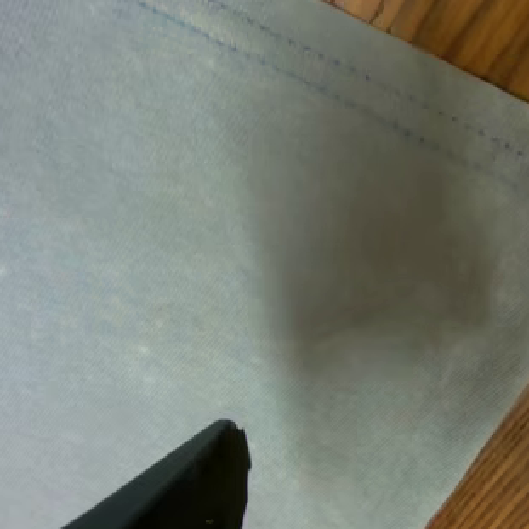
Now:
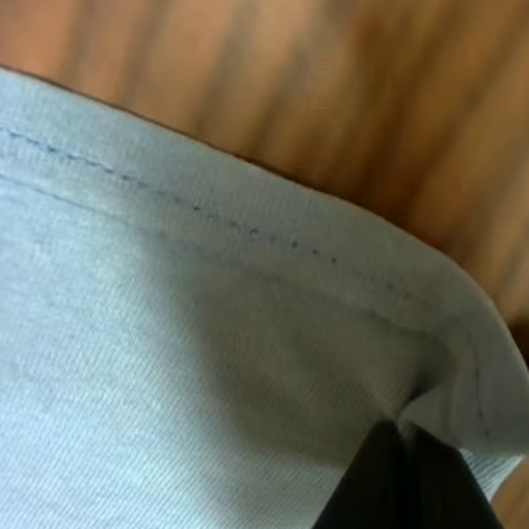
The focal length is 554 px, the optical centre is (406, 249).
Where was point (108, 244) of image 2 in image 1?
[191, 57]
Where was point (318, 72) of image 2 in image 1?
out of view
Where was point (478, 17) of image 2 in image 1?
out of view
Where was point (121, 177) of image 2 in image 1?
[208, 0]
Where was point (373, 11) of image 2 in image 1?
out of view
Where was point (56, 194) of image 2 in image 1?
[155, 12]
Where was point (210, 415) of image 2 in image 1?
[258, 215]
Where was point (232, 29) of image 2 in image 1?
out of view
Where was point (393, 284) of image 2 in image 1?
[416, 104]
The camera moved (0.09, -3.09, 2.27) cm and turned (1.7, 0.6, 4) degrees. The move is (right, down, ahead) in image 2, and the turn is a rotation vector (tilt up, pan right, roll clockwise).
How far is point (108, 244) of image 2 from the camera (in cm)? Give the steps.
Match in image 1: (191, 57)
Lens distortion: small
Corrected for the turn = (191, 57) rotated by (-1.7, -0.6, -4) degrees = (174, 90)
Disparity in y = 90 - 244 = -154 px
Pixels from centre = 90 - 249 = -159 px
Depth = (focal length * move down - pixels from centre * move ahead) / disparity = (554 * (-3.09) - (-159) * 2.27) / (-154) = (-1711.86 - (-360.93)) / (-154) = -1350.93 / (-154) = 8.8 cm
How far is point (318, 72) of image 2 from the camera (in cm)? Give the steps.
Match in image 1: out of view, so can't triangulate
Depth ≈ 7.8 cm
